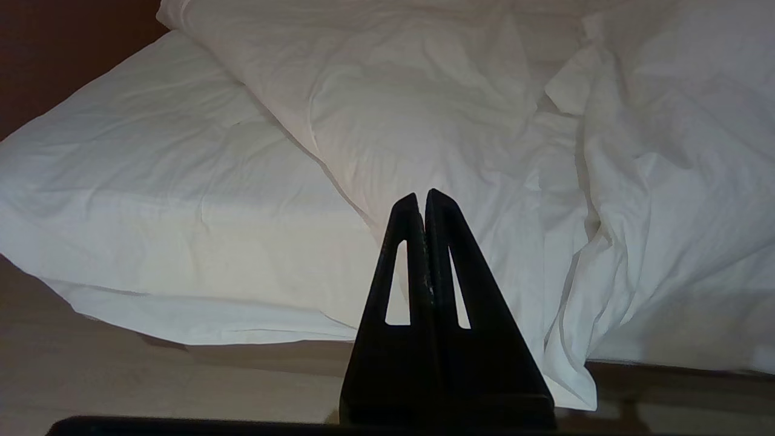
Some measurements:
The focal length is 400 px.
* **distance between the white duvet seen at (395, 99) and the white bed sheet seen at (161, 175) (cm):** 33
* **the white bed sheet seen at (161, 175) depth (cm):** 52
